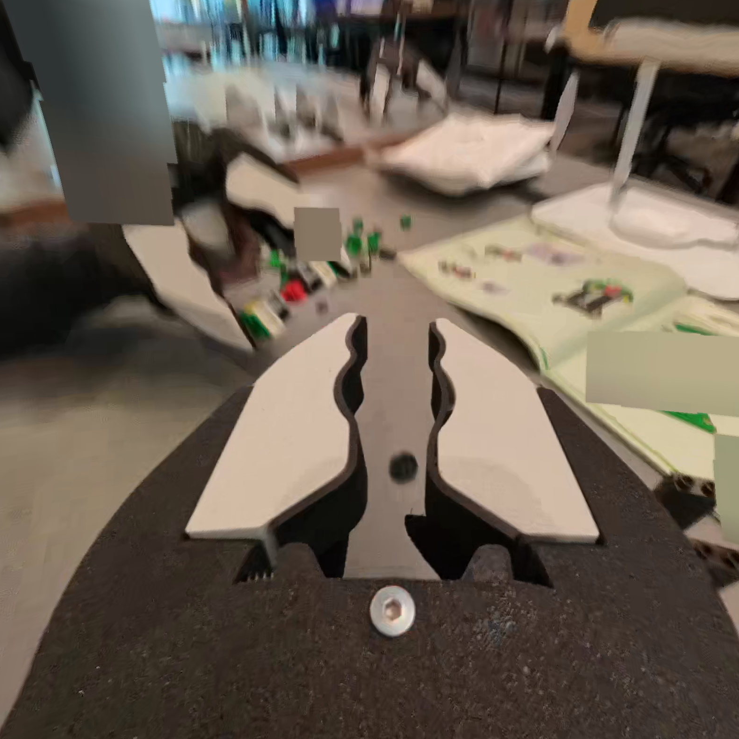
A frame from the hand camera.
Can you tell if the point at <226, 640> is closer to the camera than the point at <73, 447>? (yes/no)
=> yes
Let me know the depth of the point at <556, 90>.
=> 1.900 m
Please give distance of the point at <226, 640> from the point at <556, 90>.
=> 2.635 m
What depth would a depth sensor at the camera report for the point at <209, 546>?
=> 0.064 m
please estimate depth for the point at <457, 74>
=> 2.723 m
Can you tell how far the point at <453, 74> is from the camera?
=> 2.741 m
